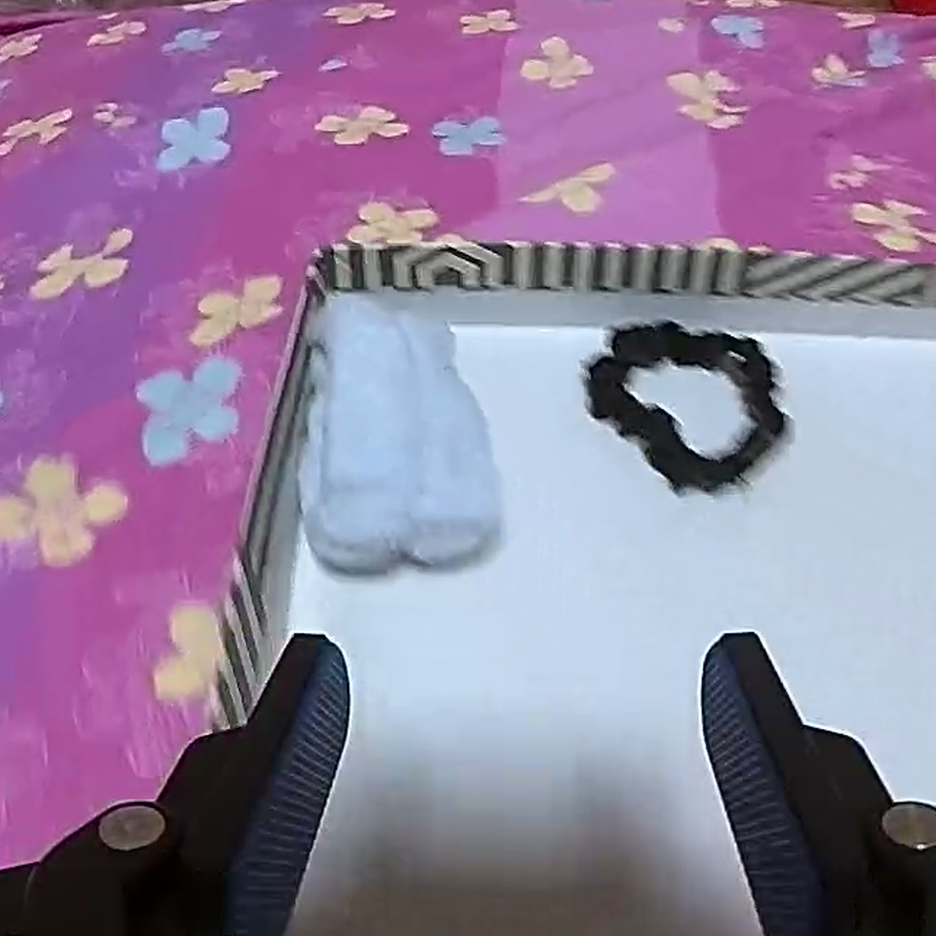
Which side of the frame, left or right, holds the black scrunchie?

right

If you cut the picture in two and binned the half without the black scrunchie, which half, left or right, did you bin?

left

